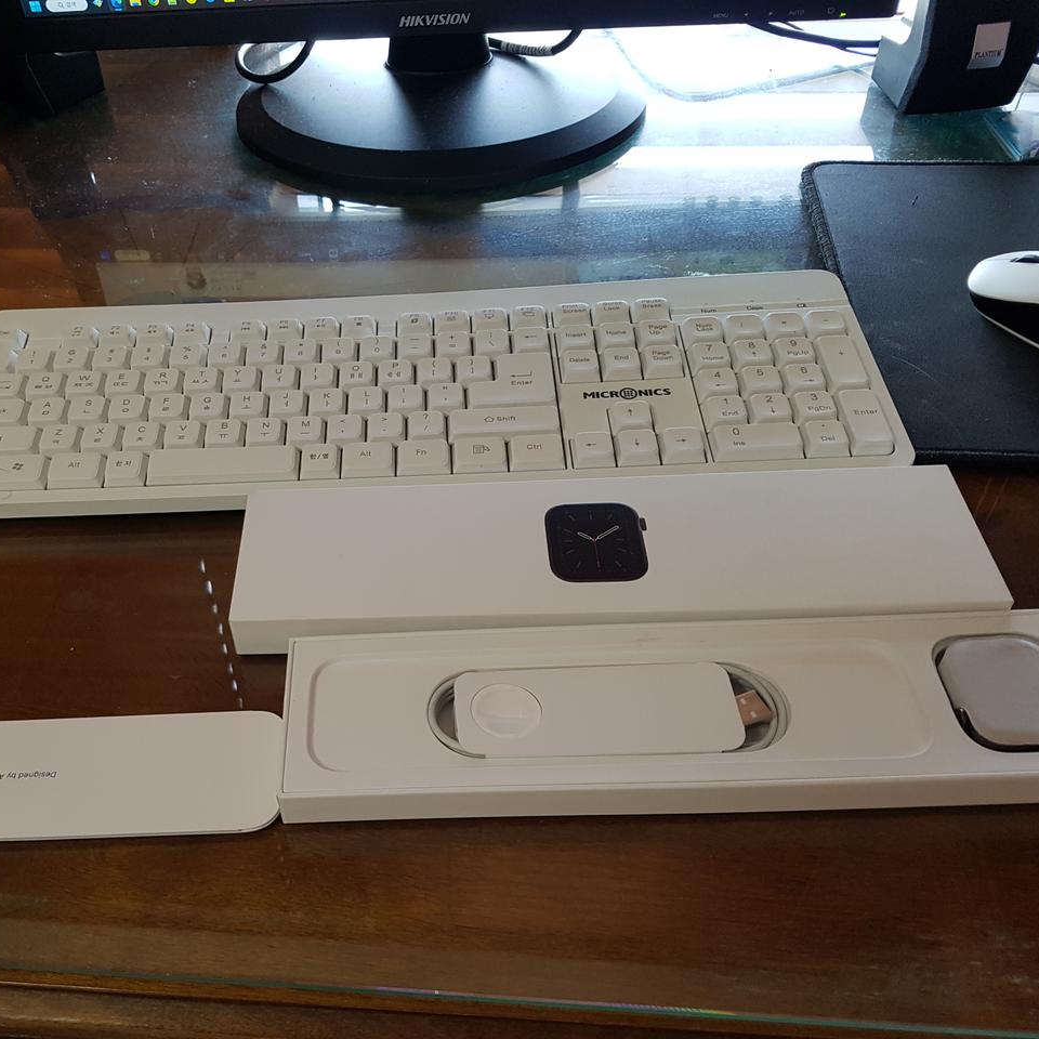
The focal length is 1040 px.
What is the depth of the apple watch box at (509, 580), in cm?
42.7
